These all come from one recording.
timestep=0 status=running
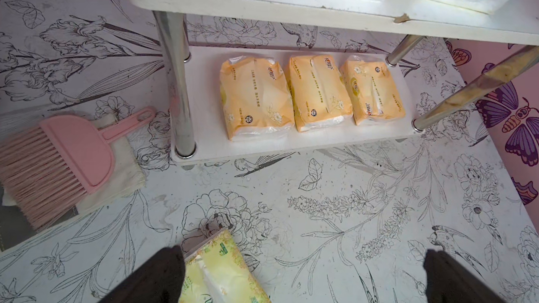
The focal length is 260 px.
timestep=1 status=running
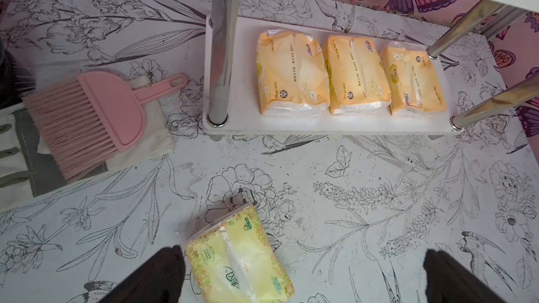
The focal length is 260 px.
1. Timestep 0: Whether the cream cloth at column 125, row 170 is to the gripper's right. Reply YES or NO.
NO
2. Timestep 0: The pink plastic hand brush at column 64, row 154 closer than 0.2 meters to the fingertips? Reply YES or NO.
NO
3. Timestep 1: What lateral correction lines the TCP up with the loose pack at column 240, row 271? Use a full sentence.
The horizontal offset in the image from the tool tip to the loose pack at column 240, row 271 is 0.080 meters left.
